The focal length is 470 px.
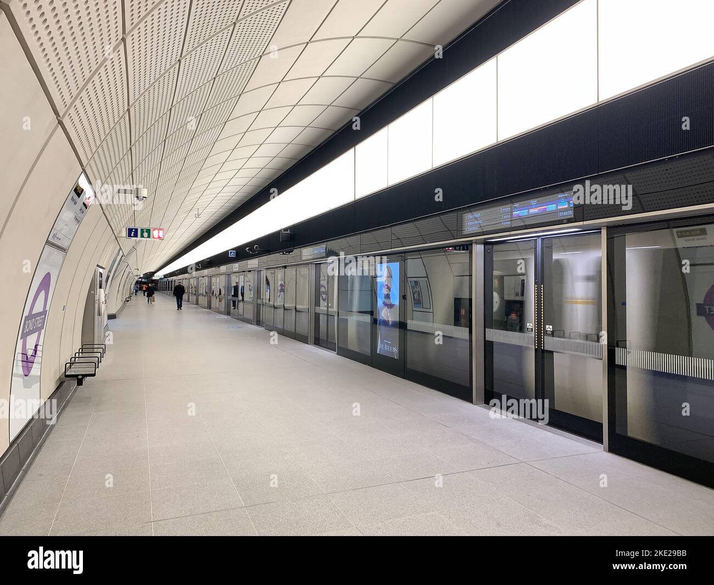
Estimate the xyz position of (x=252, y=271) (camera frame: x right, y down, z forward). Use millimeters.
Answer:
(-4230, -855, 19016)

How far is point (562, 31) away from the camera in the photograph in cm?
498

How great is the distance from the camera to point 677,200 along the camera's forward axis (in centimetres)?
379

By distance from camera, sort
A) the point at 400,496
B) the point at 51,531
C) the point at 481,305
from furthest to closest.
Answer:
the point at 481,305, the point at 400,496, the point at 51,531

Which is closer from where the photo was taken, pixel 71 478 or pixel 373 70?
pixel 71 478

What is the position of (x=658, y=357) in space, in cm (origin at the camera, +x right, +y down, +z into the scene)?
(272, 59, 423)

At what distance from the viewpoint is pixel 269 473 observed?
4105 millimetres

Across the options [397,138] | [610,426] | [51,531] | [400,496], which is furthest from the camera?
[397,138]

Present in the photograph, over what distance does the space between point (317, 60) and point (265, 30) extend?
1826 mm

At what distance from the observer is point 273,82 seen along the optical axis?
7.17m

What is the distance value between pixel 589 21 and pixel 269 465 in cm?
528

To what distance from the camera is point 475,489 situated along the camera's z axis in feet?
12.4

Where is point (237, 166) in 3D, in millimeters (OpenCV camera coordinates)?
(-3165, -3339, 12461)

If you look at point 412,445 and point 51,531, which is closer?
point 51,531

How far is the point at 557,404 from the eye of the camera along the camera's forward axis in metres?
5.46

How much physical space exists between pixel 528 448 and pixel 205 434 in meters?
3.42

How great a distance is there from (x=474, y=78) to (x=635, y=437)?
15.5 ft

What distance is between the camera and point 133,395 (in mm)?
6945

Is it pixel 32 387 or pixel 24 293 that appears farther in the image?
pixel 32 387

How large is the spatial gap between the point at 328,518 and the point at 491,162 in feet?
15.2

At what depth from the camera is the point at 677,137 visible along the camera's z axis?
383 centimetres

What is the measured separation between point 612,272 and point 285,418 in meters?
4.01

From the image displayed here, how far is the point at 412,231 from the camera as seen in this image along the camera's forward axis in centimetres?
768
